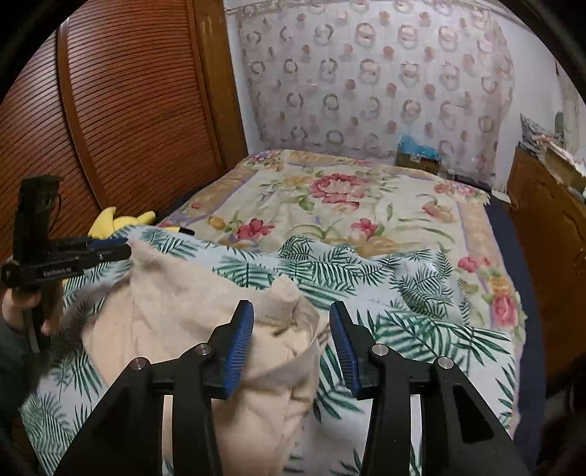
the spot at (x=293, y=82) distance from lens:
1.51 m.
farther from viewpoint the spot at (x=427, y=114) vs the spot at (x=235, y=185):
The spot at (x=427, y=114).
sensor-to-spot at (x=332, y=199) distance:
0.94 m.
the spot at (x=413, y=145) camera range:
1.40 m.
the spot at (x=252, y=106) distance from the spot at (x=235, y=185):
1.29 m.
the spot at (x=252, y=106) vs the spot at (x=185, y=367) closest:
The spot at (x=185, y=367).
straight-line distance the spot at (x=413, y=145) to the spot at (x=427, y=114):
0.30 m.
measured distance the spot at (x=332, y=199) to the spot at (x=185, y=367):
0.93 m.
